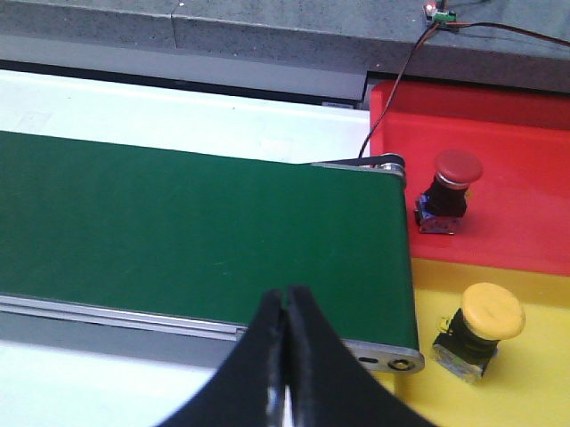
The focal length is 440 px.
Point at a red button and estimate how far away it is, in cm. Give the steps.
Position in the image: (460, 166)
Opposite edges: (435, 166), (481, 166)
Apparent span = 481 - 435 = 46 px
Physical span ≈ 3.6 cm
Distance from the camera = focal length * physical span / apparent span = 440 * 3.6 / 46 = 34.4 cm
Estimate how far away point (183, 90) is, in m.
0.550
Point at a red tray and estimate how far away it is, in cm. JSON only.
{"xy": [515, 227], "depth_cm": 41.6}
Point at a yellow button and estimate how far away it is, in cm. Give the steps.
Position in the image: (493, 313)
Opposite edges: (462, 311), (523, 311)
Apparent span = 523 - 462 = 61 px
Physical span ≈ 3.6 cm
Distance from the camera = focal length * physical span / apparent span = 440 * 3.6 / 61 = 26.0 cm
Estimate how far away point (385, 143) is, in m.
0.492
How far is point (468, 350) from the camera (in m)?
0.300
